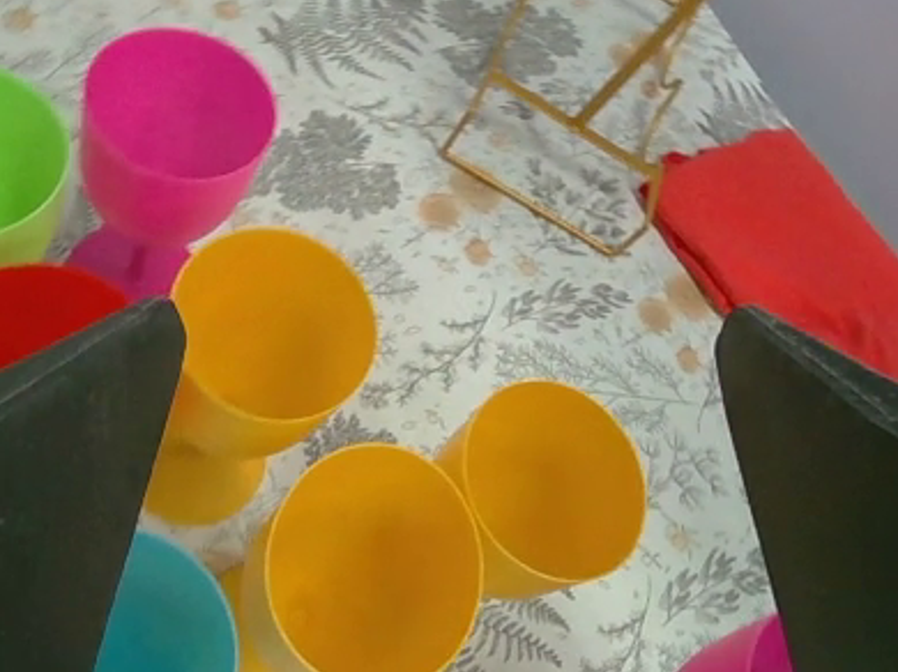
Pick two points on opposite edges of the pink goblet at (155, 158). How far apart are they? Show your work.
Actual size: about 7.1 cm
Endpoints: (81, 121), (237, 199)
Size in pixels = sqrt((237 - 81)^2 + (199 - 121)^2) = 174 px
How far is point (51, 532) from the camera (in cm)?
10.6
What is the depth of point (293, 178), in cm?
59.1
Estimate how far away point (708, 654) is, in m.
0.32
